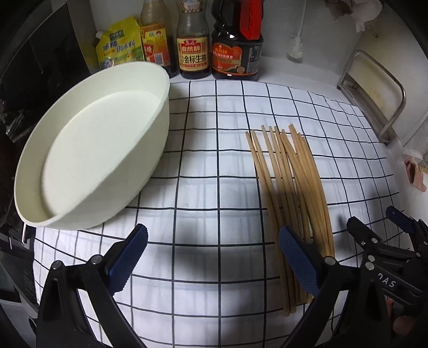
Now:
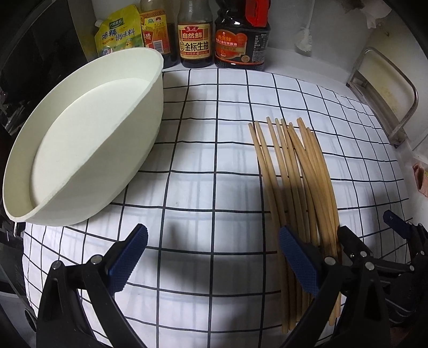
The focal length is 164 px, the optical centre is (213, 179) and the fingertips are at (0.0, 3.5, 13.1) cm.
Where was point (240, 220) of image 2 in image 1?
[242, 216]
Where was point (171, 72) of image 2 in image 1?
[172, 84]
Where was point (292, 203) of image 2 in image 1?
[286, 201]
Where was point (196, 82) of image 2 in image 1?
[196, 94]
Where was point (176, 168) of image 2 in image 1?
[184, 174]
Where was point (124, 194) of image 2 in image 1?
[138, 198]
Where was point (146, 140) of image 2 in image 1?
[158, 151]
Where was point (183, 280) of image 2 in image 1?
[194, 271]
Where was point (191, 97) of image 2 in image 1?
[192, 109]
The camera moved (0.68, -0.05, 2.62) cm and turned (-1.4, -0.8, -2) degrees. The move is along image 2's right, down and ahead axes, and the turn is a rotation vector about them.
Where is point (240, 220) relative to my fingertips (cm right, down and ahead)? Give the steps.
Same point in image 1: (242, 216)
Lens distortion: small
With the camera's turn undone = (242, 216) rotated by (1.4, 0.8, 2) degrees = (243, 213)
Parallax in y = 213 − 220 = -7 px, too small to triangulate
Depth ≈ 14.6 cm
Right of the camera = (x − centre x) × depth ÷ focal length = (240 − 213) × 14.6 ÷ 164 = 2.4 cm
Down from the camera = (y − centre y) × depth ÷ focal length = (220 − 179) × 14.6 ÷ 164 = 3.7 cm
Offset = (right, down, depth) − fingertips = (2.4, 3.7, 14.6) − (0.0, 3.5, 13.1) = (2.4, 0.2, 1.5) cm
Would closing now pinch that exact spot? maybe
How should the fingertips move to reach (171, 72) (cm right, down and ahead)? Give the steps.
Same point in image 1: (172, 84)
Lens distortion: too large to triangulate
Depth ≈ 23.3 cm
Right of the camera ≈ -7.4 cm
Down from the camera ≈ -18.6 cm
Offset = (right, down, depth) − fingertips = (-7.4, -18.6, 23.3) − (0.0, 3.5, 13.1) = (-7.4, -22.1, 10.2) cm
Would closing now pinch that exact spot? no
